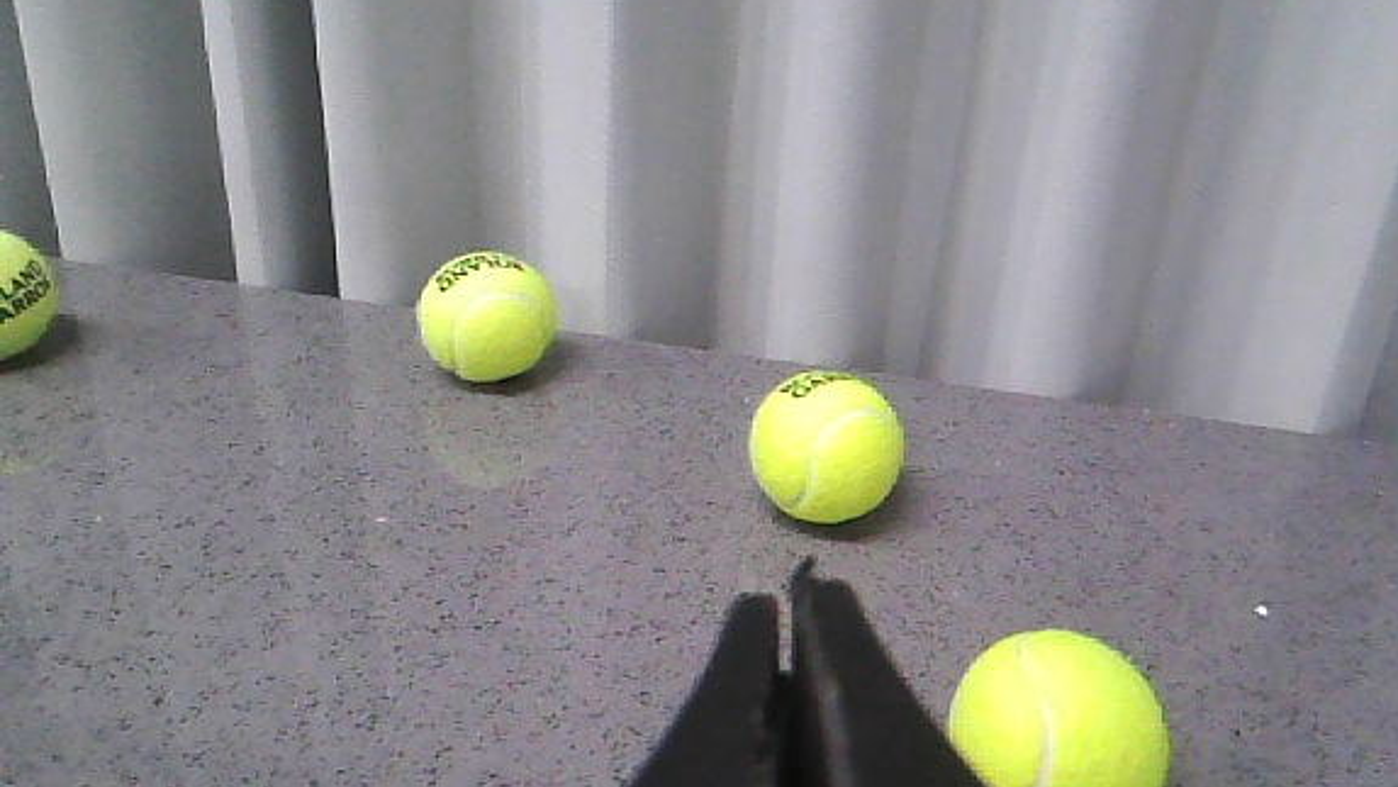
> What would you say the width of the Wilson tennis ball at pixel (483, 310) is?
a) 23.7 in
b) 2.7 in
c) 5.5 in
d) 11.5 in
b
